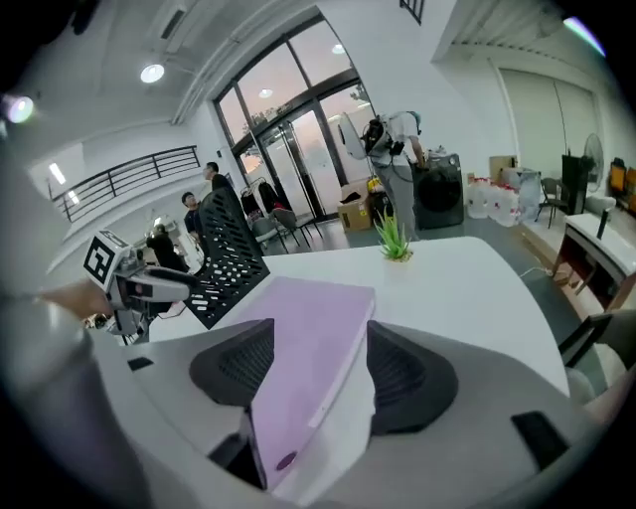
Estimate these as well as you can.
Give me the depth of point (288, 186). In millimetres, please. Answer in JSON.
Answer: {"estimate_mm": 3487}
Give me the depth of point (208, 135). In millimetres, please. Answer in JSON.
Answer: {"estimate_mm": 3144}
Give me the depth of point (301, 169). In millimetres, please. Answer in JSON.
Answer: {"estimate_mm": 3150}
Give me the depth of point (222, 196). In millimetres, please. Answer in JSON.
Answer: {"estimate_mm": 375}
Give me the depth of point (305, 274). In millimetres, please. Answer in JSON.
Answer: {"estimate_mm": 412}
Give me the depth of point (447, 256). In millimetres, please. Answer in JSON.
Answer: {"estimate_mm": 260}
